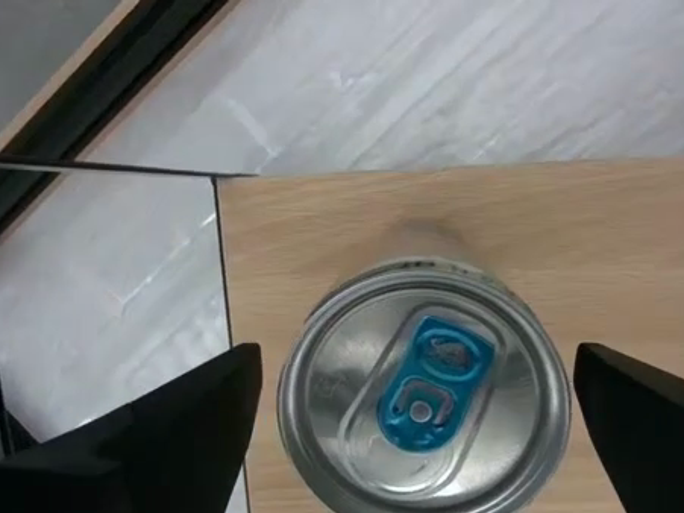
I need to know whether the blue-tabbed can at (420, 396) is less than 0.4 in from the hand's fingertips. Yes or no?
no
